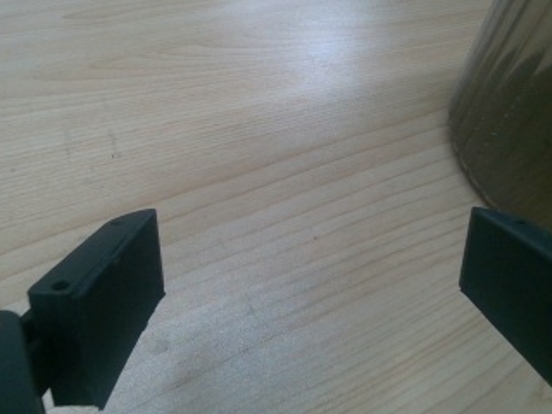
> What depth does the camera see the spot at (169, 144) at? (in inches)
7.3
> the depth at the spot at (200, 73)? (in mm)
215
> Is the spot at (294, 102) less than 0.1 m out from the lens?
No.
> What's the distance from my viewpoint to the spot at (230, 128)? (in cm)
19.4
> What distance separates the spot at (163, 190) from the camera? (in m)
0.171
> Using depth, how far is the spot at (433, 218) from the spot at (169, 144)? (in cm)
13.2
